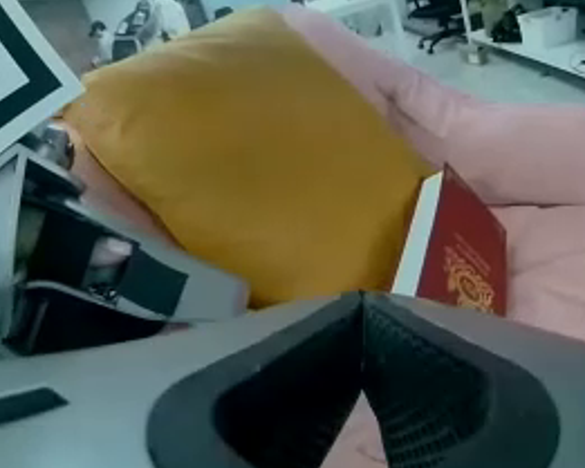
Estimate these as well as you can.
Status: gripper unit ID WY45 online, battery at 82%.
### The point at <110, 225> and the book at <456, 247>: how much farther off is the second one?
25.6 centimetres

### Compare the depth of the point at <471, 157> and the point at <135, 95>; which is closer to the camera?
the point at <135, 95>

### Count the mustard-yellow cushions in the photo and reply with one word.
One

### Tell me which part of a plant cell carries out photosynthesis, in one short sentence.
Photosynthesis takes place in the chloroplasts.

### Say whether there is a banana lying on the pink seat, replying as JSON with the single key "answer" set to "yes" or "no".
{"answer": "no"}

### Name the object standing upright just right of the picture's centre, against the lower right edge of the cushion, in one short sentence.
It is a book with a dark red cover and a gold design.

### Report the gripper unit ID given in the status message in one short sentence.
The gripper unit ID is WY45.

### In three-dimensional space, how far apart are the point at <471, 157> and the book at <456, 247>?
20.5 centimetres

